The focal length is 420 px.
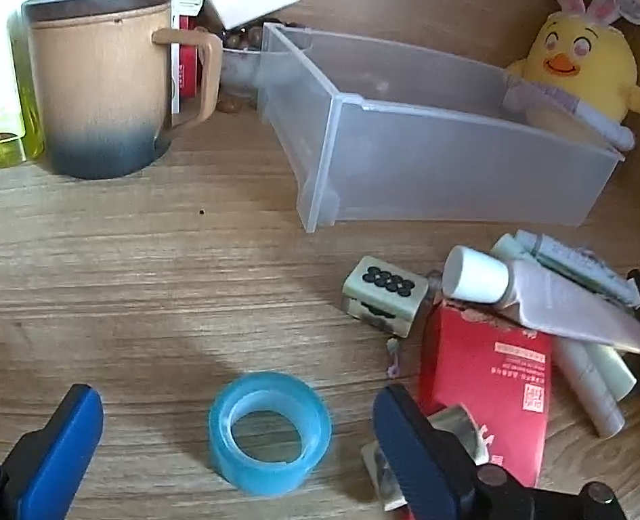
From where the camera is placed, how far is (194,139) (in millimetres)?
281

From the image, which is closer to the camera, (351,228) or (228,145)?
(351,228)

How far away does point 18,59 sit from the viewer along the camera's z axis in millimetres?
187

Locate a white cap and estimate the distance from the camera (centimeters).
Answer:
[476, 275], 15.9 centimeters

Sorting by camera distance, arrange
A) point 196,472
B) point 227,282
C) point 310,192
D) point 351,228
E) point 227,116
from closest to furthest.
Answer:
point 196,472 → point 227,282 → point 310,192 → point 351,228 → point 227,116

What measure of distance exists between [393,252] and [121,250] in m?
0.142

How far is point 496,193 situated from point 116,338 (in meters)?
0.233

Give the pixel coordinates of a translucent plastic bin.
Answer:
[428, 141]

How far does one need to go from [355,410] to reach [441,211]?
0.476 ft

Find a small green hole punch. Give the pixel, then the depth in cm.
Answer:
(384,294), 17.4 cm

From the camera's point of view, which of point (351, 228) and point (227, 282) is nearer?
point (227, 282)

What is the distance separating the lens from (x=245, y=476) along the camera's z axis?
11.0 centimetres

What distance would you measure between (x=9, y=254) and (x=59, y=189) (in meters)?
0.061

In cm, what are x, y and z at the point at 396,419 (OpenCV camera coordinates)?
(2.0, 3.9, 9.8)

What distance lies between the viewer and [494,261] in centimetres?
16.3

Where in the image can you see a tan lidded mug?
(110, 87)

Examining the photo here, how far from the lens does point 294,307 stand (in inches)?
7.19

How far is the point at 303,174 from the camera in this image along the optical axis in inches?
9.02

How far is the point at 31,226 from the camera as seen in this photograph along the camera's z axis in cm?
18.6

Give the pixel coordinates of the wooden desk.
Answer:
(130, 277)

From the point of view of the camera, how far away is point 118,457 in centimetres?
11.6

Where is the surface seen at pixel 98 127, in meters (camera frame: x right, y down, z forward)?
(-0.119, -0.076, 0.198)

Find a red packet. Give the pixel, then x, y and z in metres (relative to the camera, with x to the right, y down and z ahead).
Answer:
(489, 405), at (0.066, 0.053, 0.142)
